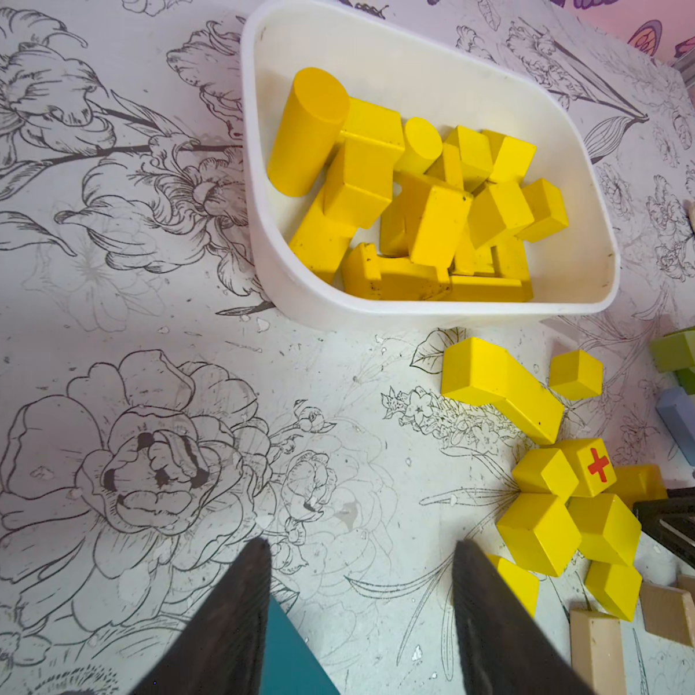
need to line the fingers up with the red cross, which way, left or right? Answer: right
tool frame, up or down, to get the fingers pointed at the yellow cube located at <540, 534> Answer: down
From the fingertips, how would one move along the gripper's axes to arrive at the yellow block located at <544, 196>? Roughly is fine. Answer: right 0.13 m; up 0.05 m; forward 0.23 m
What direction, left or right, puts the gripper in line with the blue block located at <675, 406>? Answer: right
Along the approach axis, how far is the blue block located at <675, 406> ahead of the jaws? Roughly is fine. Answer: 0.21 m
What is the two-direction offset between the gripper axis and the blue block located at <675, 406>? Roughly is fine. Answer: right 0.27 m; down 0.11 m
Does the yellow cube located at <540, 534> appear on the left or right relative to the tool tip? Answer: right
